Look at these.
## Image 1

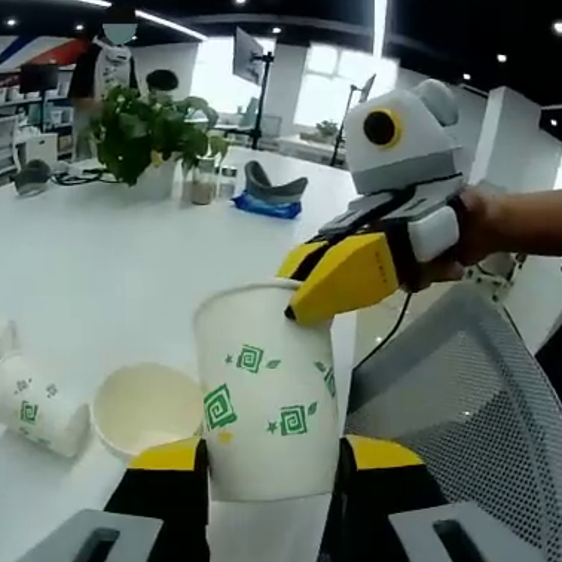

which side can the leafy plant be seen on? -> left
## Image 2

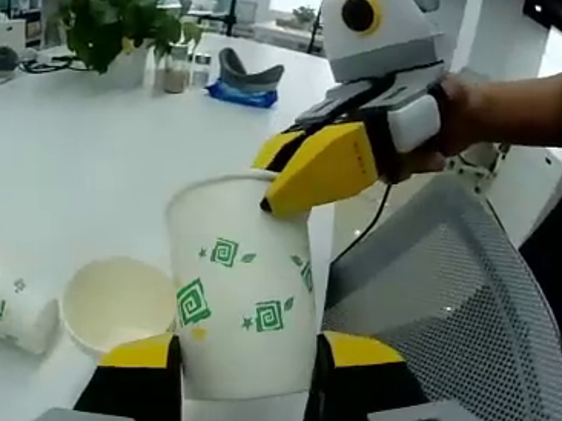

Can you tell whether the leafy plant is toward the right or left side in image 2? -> left
